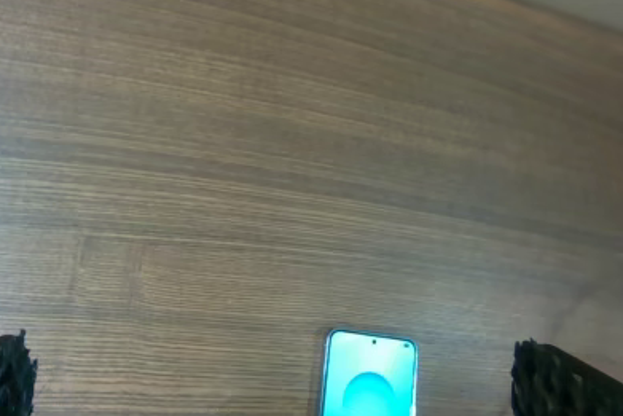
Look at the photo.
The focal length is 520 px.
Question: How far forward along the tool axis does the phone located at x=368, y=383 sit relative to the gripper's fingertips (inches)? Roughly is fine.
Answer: 8

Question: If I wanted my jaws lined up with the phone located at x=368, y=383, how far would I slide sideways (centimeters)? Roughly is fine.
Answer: right: 6

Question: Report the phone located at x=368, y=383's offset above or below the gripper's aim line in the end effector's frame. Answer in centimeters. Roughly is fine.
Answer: down: 21

